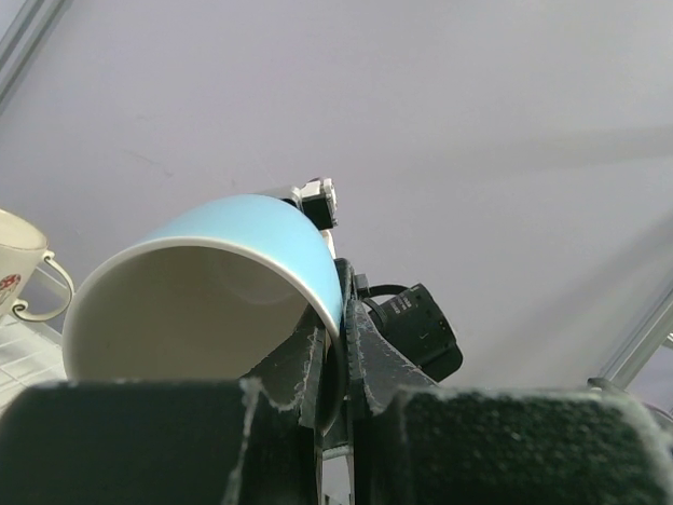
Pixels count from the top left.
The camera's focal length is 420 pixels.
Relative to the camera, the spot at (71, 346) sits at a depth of 4.8 inches.
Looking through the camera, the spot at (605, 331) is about 25.4 inches away.
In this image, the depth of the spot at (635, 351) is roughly 25.2 inches.
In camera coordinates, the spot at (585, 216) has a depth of 24.5 inches.
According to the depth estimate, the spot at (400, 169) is 24.3 inches from the camera.
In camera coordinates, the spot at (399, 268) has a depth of 24.9 inches.
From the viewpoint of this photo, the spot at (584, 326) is 25.3 inches away.
